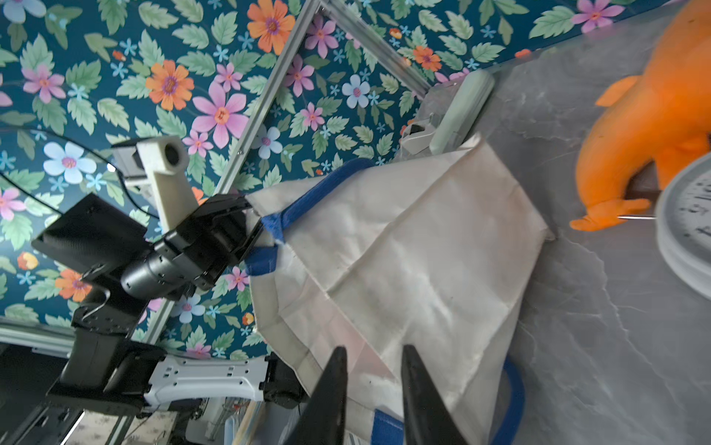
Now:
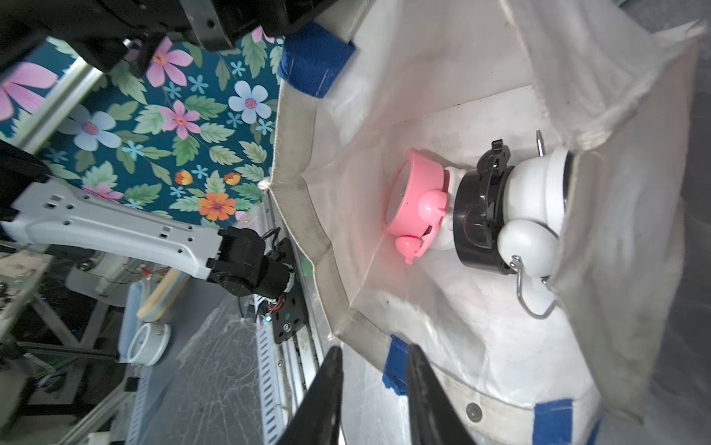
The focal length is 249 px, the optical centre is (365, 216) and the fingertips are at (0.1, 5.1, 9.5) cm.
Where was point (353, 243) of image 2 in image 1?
[336, 340]
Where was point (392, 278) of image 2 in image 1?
[375, 360]
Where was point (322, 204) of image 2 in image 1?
[298, 324]
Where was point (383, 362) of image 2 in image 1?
[369, 434]
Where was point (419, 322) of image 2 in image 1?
[397, 393]
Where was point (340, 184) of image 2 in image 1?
[314, 304]
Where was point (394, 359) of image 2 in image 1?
[378, 431]
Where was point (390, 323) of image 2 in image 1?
[373, 399]
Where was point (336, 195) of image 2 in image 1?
[311, 314]
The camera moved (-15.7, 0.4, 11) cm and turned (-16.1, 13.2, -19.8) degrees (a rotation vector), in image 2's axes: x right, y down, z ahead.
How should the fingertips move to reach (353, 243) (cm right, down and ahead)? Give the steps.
Same point in image 1: (336, 340)
Lens distortion: small
Without the rotation = (336, 340) rotated by (16.1, -13.2, 19.8) degrees = (252, 242)
Shift in x = 252 − 353 = -101 px
Pixels from centre = 252 − 365 = -113 px
Depth = (focal length × move right − pixels from centre × move ahead) / shift = (249 × (-15.7) − (-113) × 11) / (-101) = (-3909.3 − (-1243)) / (-101) = -2666.3 / (-101) = 26.4 cm
Right of the camera ≈ -1.2 cm
Down from the camera ≈ 2.6 cm
Offset = (right, down, depth) − fingertips = (-1.2, 2.6, 26.4) − (0.1, 5.1, 9.5) = (-1.3, -2.5, 16.9) cm
Is that point where the fingertips would close? no
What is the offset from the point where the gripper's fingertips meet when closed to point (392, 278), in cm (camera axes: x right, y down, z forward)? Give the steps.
Same point in image 1: (375, 360)
Lens distortion: small
Without the rotation = (375, 360) rotated by (16.1, -13.2, 19.8) degrees = (285, 268)
Shift in x = 285 − 392 = -107 px
Pixels from centre = 285 − 365 = -80 px
Depth = (focal length × move right − pixels from centre × move ahead) / shift = (249 × (-15.7) − (-80) × 11) / (-107) = (-3909.3 − (-880)) / (-107) = -3029.3 / (-107) = 28.3 cm
Right of the camera ≈ 3.1 cm
Down from the camera ≈ 6.5 cm
Offset = (right, down, depth) − fingertips = (3.1, 6.5, 28.3) − (0.1, 5.1, 9.5) = (3.0, 1.4, 18.8) cm
Is that point where the fingertips would close? no
